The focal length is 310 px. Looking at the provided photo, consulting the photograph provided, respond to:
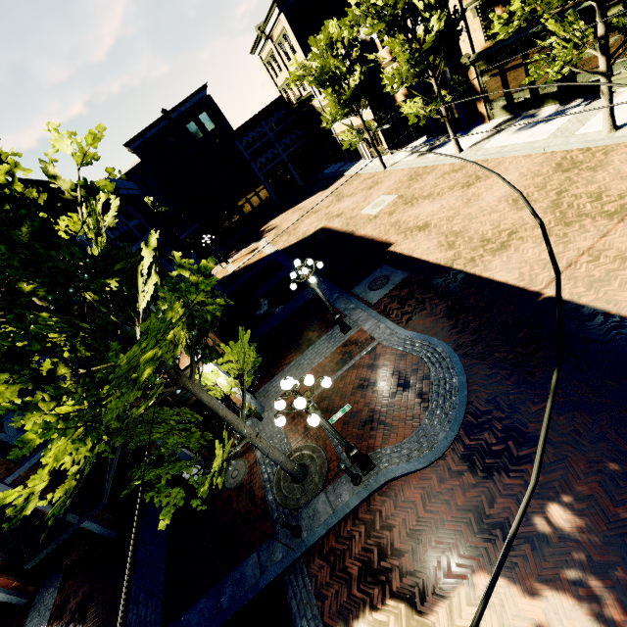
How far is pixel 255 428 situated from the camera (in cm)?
1157

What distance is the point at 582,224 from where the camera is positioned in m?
10.1

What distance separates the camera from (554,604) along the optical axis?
16.0ft

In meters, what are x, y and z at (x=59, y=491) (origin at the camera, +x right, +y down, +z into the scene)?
(-3.89, 2.72, 4.79)

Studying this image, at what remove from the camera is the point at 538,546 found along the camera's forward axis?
17.8 ft

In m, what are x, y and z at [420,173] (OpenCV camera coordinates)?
(7.25, -9.44, 21.19)

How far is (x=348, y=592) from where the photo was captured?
21.2 ft

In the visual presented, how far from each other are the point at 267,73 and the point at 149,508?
146ft

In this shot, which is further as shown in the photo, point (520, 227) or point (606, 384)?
point (520, 227)

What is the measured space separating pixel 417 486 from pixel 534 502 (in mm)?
2228

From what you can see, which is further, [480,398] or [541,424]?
[480,398]

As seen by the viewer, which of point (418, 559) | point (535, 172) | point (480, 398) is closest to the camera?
point (418, 559)

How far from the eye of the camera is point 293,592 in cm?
704

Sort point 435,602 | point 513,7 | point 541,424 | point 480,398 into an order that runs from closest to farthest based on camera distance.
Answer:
1. point 435,602
2. point 541,424
3. point 480,398
4. point 513,7

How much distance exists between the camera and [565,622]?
4688 millimetres

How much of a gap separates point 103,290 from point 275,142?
41.7 m

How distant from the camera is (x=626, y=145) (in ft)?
38.2

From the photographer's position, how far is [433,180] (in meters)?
19.2

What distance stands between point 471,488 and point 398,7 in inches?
791

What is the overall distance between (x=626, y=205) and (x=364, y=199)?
16188mm

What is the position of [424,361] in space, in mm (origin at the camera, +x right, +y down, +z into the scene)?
(3408, 1456, 9609)

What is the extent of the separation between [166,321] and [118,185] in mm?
18749

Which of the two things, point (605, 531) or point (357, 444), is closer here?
point (605, 531)
